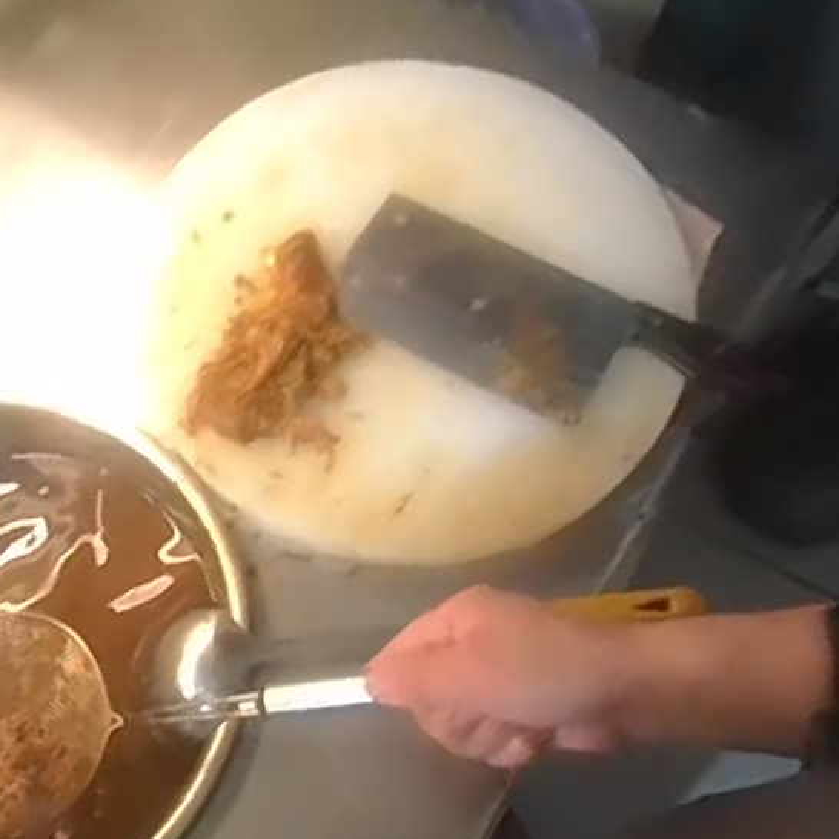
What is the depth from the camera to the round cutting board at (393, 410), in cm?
68.2
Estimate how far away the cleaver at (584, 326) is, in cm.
65.9
